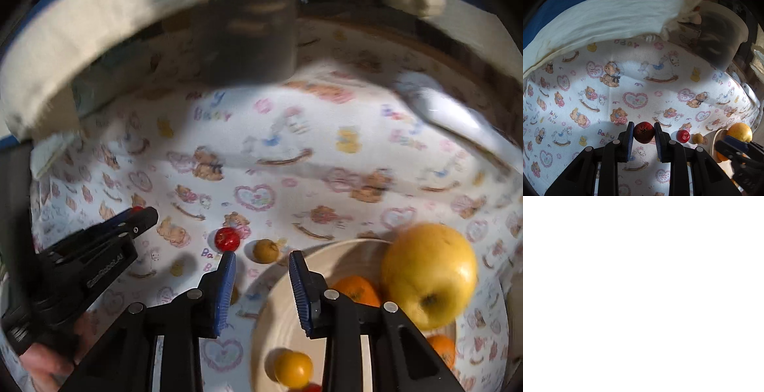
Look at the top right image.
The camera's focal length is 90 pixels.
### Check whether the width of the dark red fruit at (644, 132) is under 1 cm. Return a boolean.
false

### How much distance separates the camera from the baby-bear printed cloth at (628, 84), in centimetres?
approximately 12 cm

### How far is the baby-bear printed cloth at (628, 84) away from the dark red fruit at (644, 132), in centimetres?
approximately 6 cm

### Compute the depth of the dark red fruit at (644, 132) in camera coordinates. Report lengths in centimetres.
approximately 11 cm

